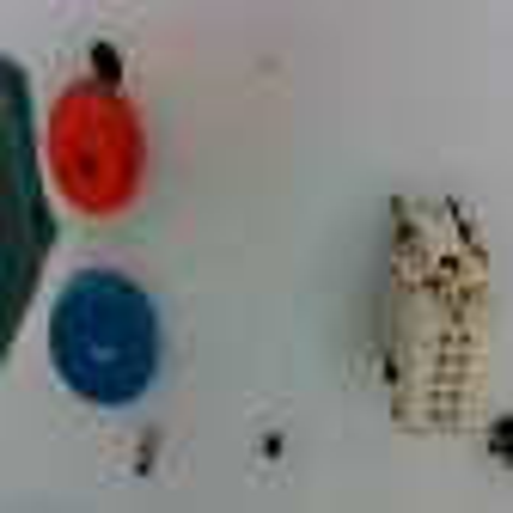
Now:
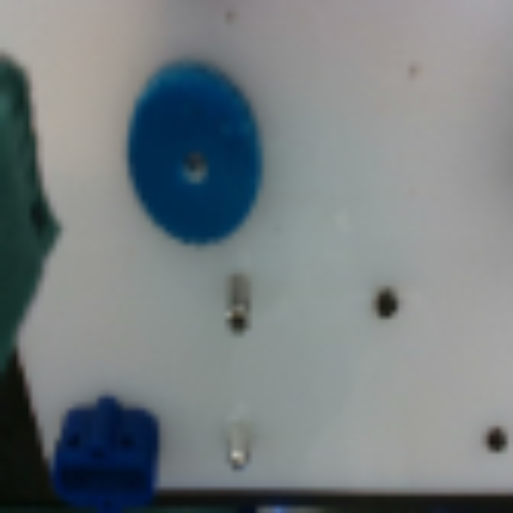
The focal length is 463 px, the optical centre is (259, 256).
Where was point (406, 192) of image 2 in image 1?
out of view
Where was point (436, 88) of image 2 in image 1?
out of view
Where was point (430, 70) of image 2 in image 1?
out of view
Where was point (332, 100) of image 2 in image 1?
out of view
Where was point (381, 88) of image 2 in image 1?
out of view
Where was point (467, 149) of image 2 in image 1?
out of view
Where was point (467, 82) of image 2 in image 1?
out of view
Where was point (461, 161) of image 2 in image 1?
out of view
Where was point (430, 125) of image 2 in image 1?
out of view
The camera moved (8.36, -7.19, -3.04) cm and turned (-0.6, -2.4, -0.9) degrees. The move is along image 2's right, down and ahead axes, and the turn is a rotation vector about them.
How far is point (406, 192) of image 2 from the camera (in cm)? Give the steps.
Same point in image 1: out of view, so can't triangulate
Depth ≈ 25.0 cm
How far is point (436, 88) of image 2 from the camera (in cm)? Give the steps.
Same point in image 1: out of view, so can't triangulate
Depth ≈ 22.8 cm
